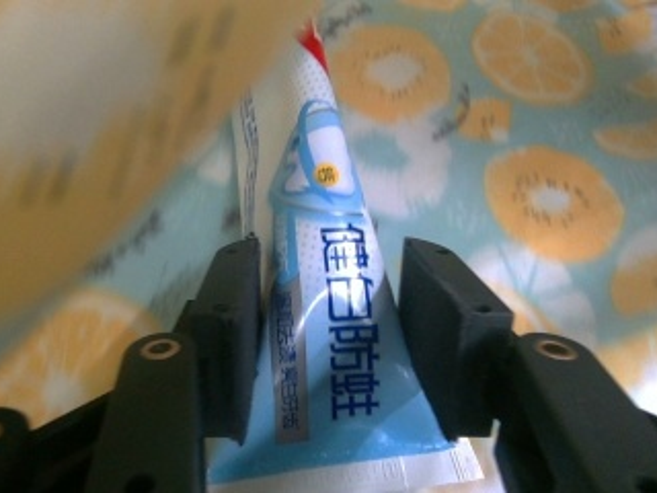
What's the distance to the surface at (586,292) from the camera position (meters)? 0.143 m
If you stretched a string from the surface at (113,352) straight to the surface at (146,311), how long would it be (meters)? 0.013 m
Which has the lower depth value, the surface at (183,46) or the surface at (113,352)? The surface at (113,352)
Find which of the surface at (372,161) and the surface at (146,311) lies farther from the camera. The surface at (372,161)
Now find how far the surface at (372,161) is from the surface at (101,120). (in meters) 0.090 m
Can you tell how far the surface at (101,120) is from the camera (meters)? 0.140 m
